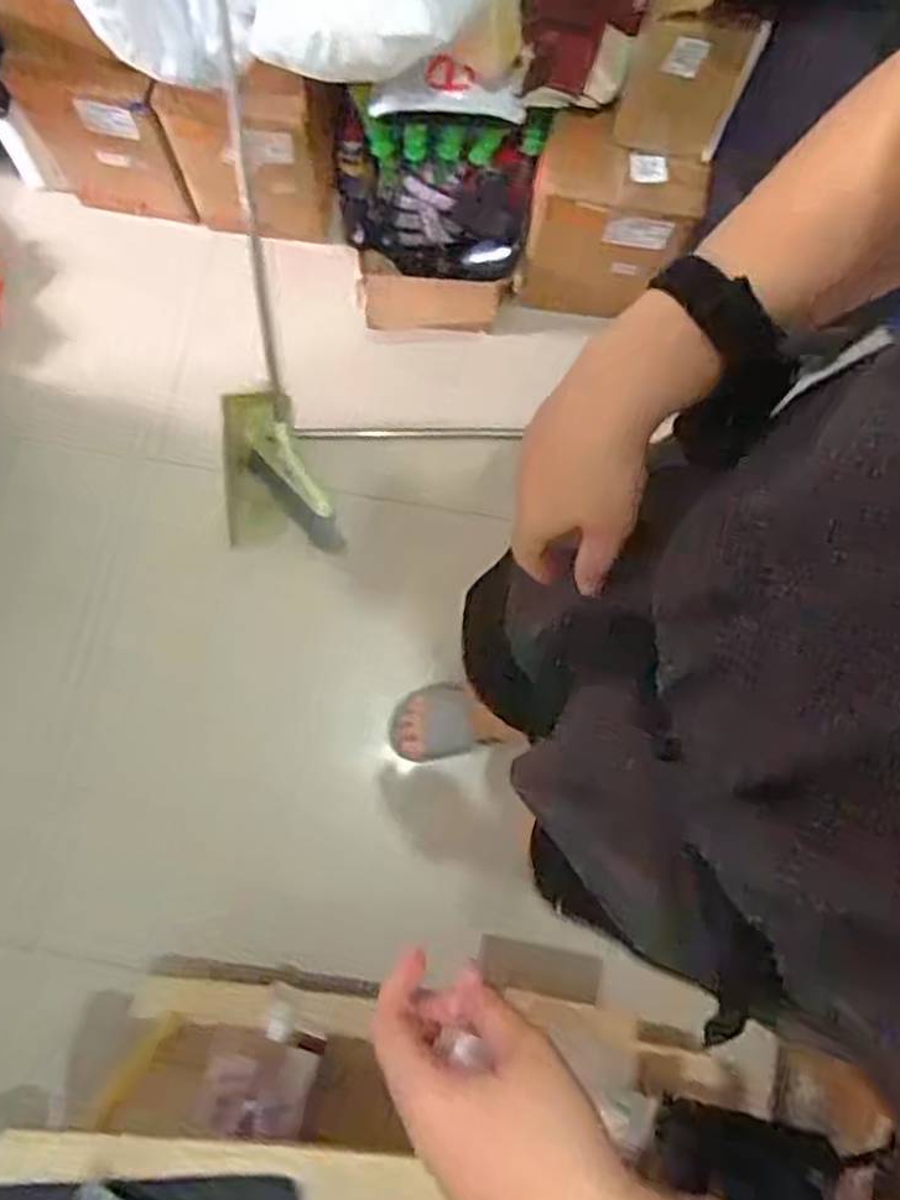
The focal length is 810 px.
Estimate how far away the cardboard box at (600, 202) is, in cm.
140.6
